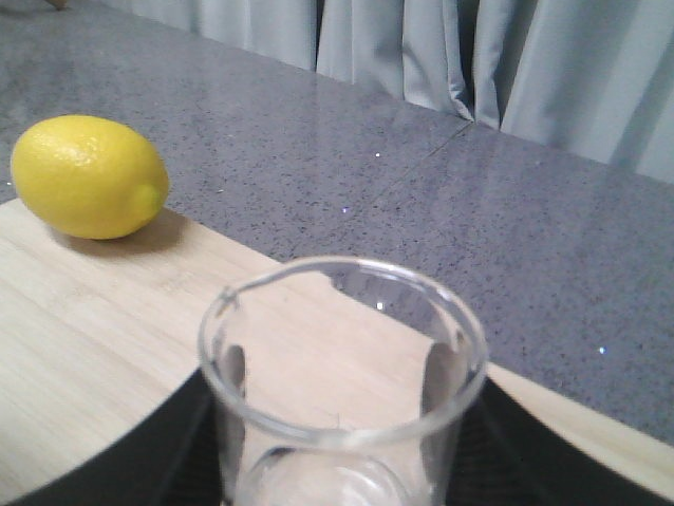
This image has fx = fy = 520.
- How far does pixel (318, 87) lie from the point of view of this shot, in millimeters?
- I'd say 577 millimeters.
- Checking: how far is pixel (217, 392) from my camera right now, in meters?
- It's about 0.087 meters away.
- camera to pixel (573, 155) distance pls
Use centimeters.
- That's 49.2 centimeters.
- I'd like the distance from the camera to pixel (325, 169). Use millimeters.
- Pixel (325, 169) sits about 425 millimeters away.
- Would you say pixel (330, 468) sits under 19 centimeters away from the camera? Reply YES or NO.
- YES.
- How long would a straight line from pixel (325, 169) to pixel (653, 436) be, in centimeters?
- Best guess: 28.6 centimeters.
